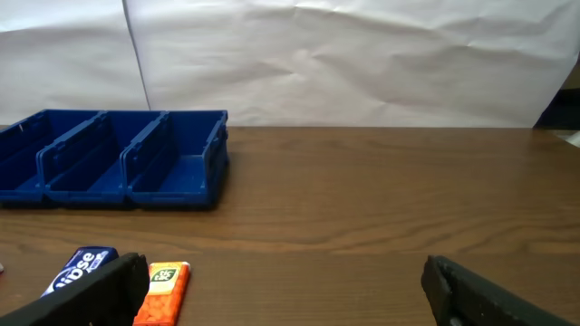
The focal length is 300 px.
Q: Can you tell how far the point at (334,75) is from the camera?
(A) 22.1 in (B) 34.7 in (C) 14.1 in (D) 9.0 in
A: (A)
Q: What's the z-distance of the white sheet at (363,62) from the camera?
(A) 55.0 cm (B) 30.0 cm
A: (A)
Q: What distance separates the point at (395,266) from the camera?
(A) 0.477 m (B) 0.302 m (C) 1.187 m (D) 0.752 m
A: (B)
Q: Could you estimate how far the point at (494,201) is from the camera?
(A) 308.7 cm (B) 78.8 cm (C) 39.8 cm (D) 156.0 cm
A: (C)
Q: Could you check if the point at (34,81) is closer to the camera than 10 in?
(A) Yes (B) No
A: (B)
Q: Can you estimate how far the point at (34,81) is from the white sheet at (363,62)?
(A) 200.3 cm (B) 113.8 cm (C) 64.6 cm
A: (C)
